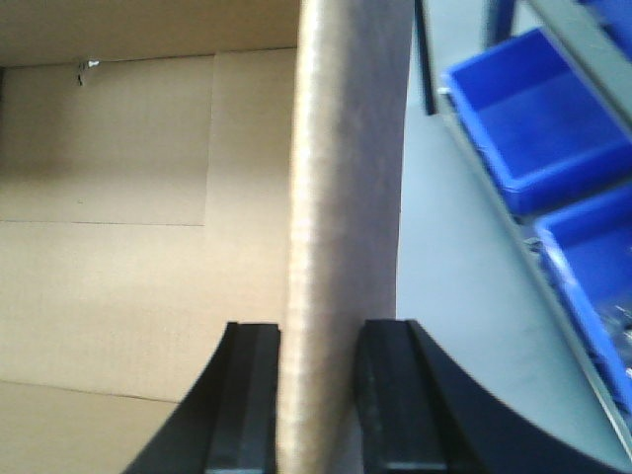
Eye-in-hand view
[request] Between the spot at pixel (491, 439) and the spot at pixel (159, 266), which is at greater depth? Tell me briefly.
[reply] That's the spot at pixel (159, 266).
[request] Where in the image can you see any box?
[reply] (346, 147)
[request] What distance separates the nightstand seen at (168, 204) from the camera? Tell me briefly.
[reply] I can't see the nightstand here.
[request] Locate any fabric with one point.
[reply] I don't see any fabric in this image.
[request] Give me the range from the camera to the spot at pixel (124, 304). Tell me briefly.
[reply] The camera is 0.343 m from the spot at pixel (124, 304).
